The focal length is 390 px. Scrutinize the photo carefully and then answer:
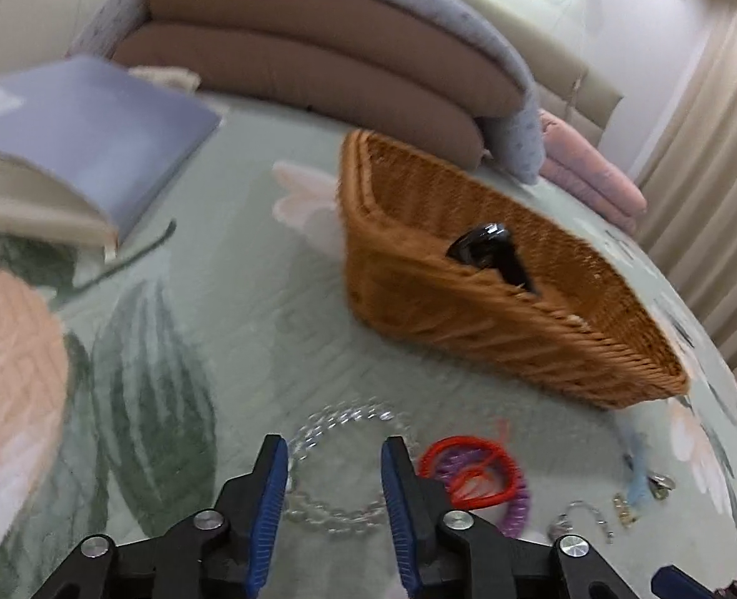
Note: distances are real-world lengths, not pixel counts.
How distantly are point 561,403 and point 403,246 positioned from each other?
168 millimetres

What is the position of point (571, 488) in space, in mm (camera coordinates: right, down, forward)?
(118, 102, 177)

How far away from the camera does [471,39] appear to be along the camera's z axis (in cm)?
51.6

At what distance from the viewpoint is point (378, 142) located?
0.932ft

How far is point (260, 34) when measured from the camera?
0.449m

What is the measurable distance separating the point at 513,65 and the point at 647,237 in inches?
71.87

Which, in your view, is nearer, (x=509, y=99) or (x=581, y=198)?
(x=509, y=99)

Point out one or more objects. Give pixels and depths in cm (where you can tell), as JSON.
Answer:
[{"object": "red cord bracelet", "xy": [461, 462]}, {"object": "blue book", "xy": [83, 137], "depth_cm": 18.1}, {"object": "clear bead bracelet", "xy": [343, 517]}]

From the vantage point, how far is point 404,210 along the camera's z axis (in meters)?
0.306

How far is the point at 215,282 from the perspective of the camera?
18.7 centimetres

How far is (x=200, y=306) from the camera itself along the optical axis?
171 mm

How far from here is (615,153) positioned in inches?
74.55

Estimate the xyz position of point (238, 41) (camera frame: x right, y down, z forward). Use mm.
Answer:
(-173, -377, 441)

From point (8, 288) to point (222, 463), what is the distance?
0.140 metres

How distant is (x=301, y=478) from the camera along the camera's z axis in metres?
0.128

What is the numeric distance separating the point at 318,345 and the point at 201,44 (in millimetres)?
505

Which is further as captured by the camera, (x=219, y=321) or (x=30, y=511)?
(x=219, y=321)

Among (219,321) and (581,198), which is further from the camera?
(581,198)
